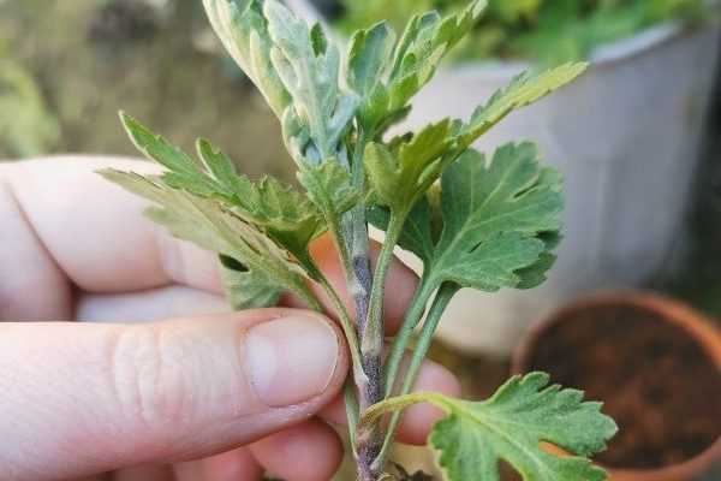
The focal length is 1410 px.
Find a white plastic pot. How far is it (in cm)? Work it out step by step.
Pixel: (599, 168)
Edge pixels: (478, 349), (683, 29)
Size in the image = sqrt((683 - 478)^2 + (349 - 29)^2) = 380 px
True size: about 24.0 cm
Distance from the camera = focal length * true size / size in the image = 1410 * 24.0 / 380 = 89.1 cm
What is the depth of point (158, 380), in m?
0.54
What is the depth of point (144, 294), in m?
0.69
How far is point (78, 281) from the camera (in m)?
0.67
